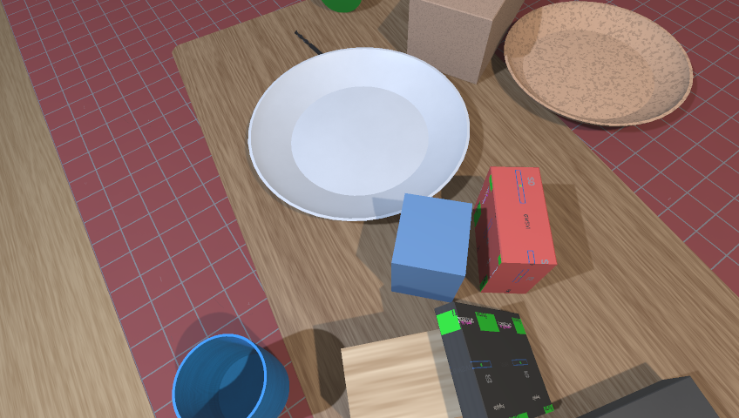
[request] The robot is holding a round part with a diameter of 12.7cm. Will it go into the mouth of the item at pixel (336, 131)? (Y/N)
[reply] Y
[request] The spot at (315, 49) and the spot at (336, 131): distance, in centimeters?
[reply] 11.7
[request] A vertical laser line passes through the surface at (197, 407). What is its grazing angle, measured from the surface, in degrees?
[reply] 1
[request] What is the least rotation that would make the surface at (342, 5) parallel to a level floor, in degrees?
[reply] 90
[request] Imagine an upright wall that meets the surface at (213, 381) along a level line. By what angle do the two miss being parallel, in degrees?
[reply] 3
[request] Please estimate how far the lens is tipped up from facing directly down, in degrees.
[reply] 29
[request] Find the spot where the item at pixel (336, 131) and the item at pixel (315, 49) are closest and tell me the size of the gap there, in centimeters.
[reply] 2.8
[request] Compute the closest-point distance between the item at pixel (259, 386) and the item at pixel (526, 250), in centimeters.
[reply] 15.0
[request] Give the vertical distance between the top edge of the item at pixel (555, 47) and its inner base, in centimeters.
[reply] 1.7
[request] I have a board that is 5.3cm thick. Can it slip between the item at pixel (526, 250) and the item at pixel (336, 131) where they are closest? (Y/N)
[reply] N
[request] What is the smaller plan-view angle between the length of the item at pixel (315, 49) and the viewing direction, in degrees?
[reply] 34
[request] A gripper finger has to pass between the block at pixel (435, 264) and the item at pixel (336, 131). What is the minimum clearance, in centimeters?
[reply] 0.5
